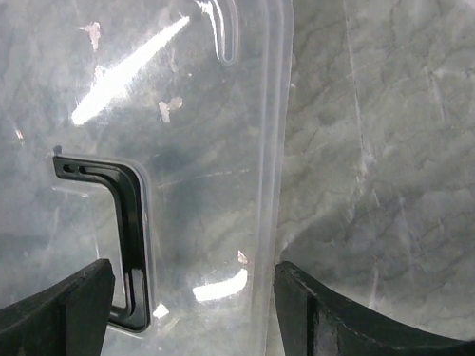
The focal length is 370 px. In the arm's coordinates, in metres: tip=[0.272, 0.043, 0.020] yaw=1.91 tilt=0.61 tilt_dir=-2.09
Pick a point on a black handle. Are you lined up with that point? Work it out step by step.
Black handle: pixel (137, 319)
Going straight down, the gripper lands at: (214, 249)
Offset right in the image ≈ -0.026 m
Offset up in the image ≈ -0.030 m
Image right, in the arm's axes = (cos(yaw), sin(yaw)) = (cos(1.91), sin(1.91)) = (-0.333, 0.943)
Image up, in the arm's axes = (-sin(yaw), cos(yaw)) = (-0.943, -0.333)
Move = offset right · image right + offset up · image up = -0.026 · (-0.333, 0.943) + (-0.030) · (-0.943, -0.333) = (0.037, -0.015) m
Target = tip + move = (0.272, 0.043) + (0.037, -0.015) = (0.309, 0.028) m
Length of the move = √(0.037² + (-0.015)²) = 0.040 m
Lined up (within 0.02 m)? 0.040 ≥ 0.02, so no
